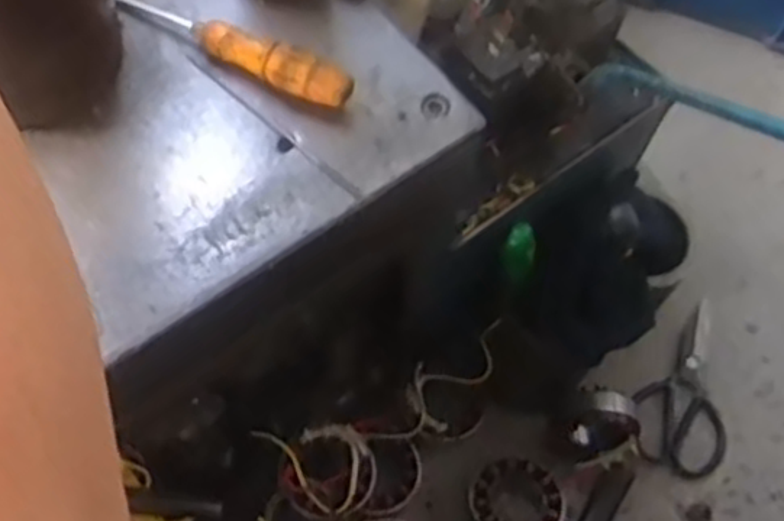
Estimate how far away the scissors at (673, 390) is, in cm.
98.5
